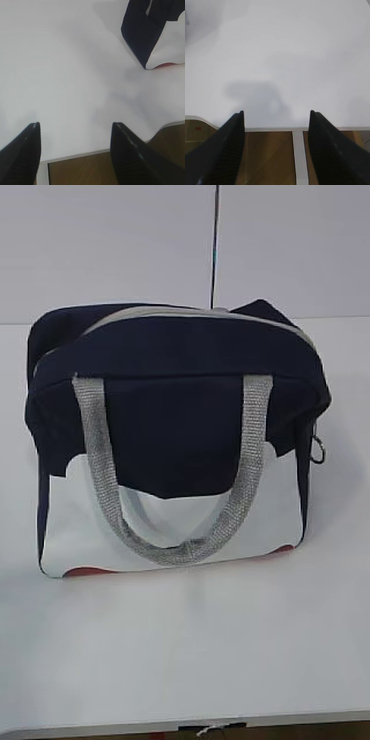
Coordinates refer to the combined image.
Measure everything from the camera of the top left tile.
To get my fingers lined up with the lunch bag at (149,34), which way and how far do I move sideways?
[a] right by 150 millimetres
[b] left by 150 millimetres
[a] right by 150 millimetres
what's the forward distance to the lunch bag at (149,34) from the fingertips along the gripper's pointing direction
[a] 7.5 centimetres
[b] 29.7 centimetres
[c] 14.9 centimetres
[b] 29.7 centimetres
